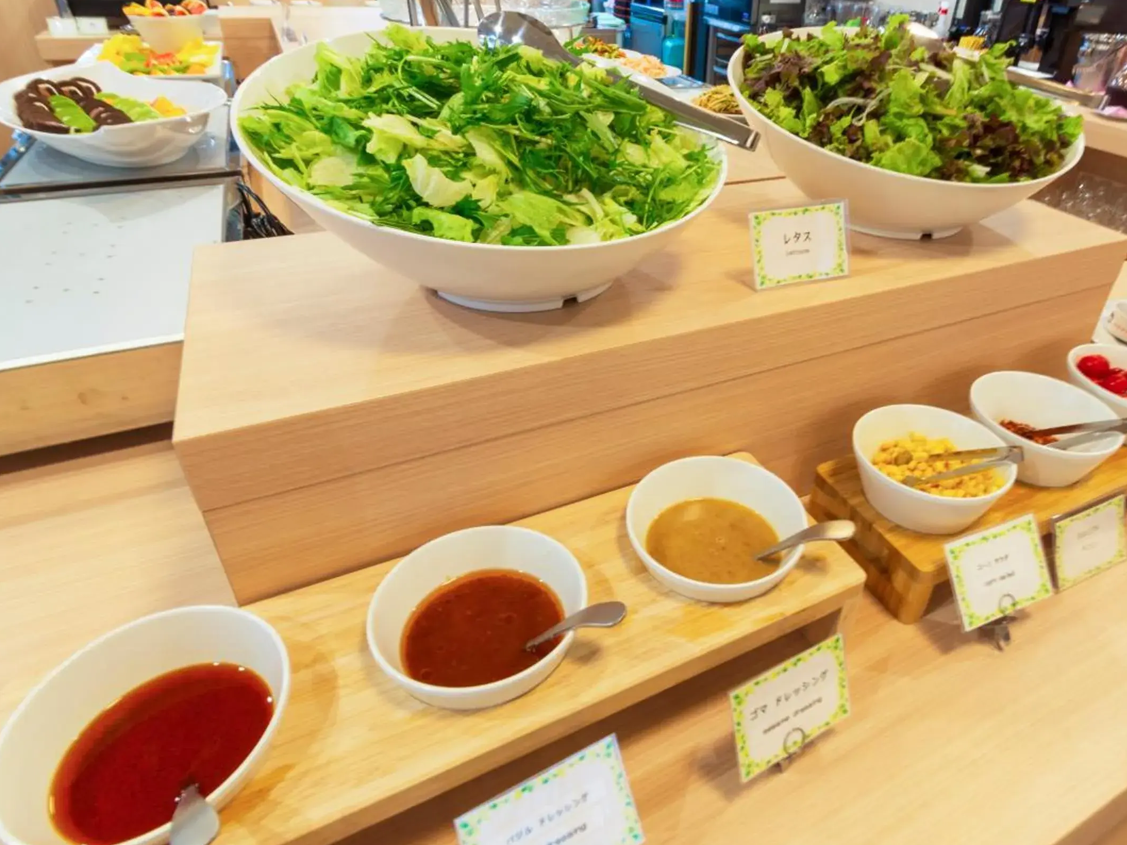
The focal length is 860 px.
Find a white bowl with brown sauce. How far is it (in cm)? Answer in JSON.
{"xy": [712, 526], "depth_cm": 65.2}
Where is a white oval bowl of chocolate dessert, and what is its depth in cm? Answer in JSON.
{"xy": [106, 114], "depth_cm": 103.0}
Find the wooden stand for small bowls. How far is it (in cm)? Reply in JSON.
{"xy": [923, 553], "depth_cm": 69.4}
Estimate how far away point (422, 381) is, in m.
0.57
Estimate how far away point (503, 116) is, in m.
0.58
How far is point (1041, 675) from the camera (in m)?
0.69
